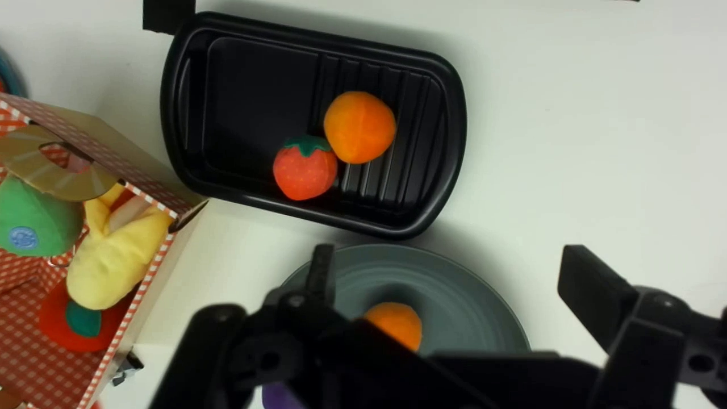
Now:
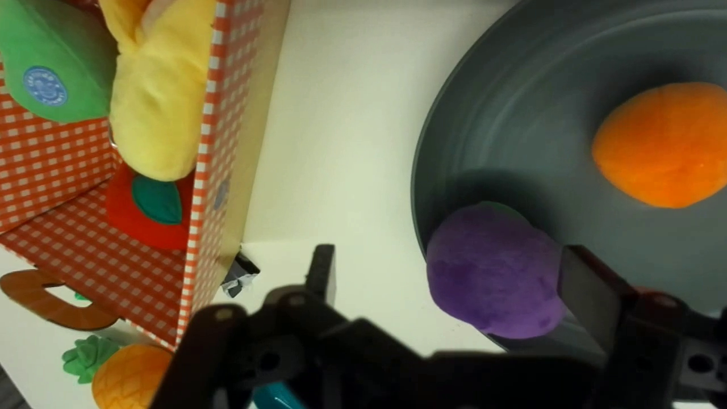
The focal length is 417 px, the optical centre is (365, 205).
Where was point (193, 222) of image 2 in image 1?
[112, 345]
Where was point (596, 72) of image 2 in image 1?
[366, 285]
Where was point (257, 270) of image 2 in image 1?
[141, 366]
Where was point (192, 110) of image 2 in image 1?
[129, 277]
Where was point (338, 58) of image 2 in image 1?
[230, 242]
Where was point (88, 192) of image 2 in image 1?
[11, 290]
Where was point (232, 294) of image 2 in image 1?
[115, 383]
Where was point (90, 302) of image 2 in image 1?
[1, 387]
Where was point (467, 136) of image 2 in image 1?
hidden
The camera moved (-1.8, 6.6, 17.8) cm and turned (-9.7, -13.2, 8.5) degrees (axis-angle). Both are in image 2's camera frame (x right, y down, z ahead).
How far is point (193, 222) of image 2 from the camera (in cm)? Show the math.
Match in image 1: (112, 345)
Lens distortion: small
Corrected for the turn = (112, 345) rotated by (9.7, 13.2, -8.5) degrees = (251, 285)
Disparity in y = 285 − 222 = 63 px
Pixels from centre = 285 − 205 = 80 px
Depth = (focal length × move down − pixels from centre × move ahead) ÷ disparity = (417 × 6.6 − 80 × 17.8) ÷ 63 = (2752.2 − 1424) ÷ 63 = 1328.2 ÷ 63 = 21.1 cm
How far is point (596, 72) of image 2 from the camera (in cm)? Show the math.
Match in image 1: (366, 285)
Lens distortion: small
Corrected for the turn = (366, 285) rotated by (9.7, 13.2, -8.5) degrees = (470, 206)
Disparity in y = 206 − 72 = 134 px
Pixels from centre = 206 − 205 = 1 px
Depth = (focal length × move down − pixels from centre × move ahead) ÷ disparity = (417 × 6.6 − 1 × 17.8) ÷ 134 = (2752.2 − 17.8) ÷ 134 = 2734.4 ÷ 134 = 20.4 cm
